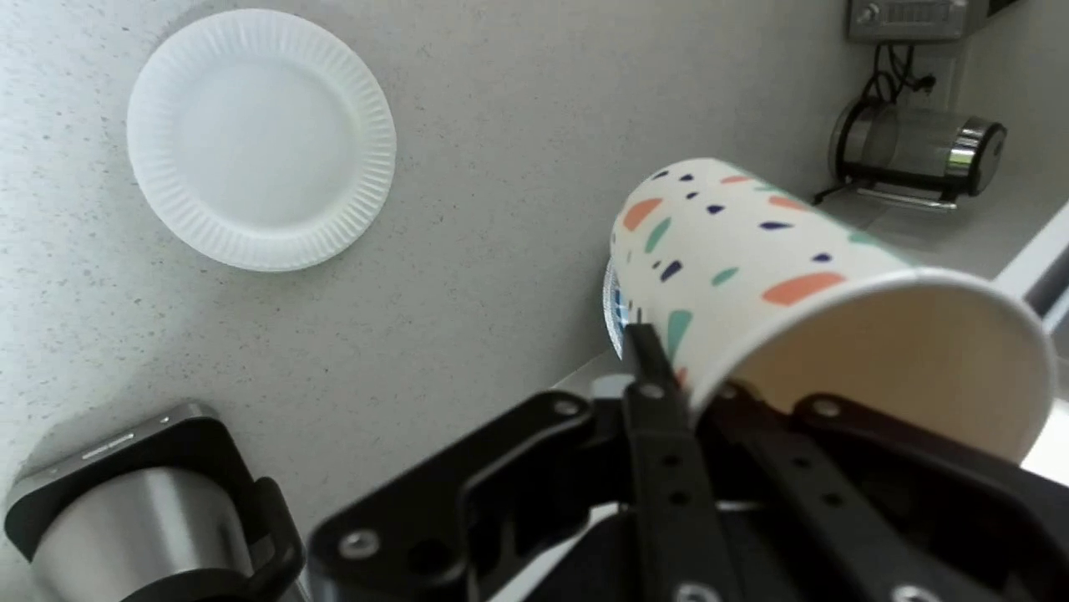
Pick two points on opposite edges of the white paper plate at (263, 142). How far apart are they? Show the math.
Physical size ≈ 23.0 cm
Edge pixels: (147, 203), (375, 78)
Size in the image = √((375 − 147)² + (203 − 78)²) = 260 px
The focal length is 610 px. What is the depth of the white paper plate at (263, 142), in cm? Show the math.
Distance = focal length × physical size / size in the image = 610 × 23.0 / 260 = 54.0 cm
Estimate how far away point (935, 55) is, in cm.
127.5
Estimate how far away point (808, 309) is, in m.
0.116
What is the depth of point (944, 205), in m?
1.127
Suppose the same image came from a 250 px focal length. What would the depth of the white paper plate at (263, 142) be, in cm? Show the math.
Distance = focal length × physical size / size in the image = 250 × 23.0 / 260 = 22.1 cm
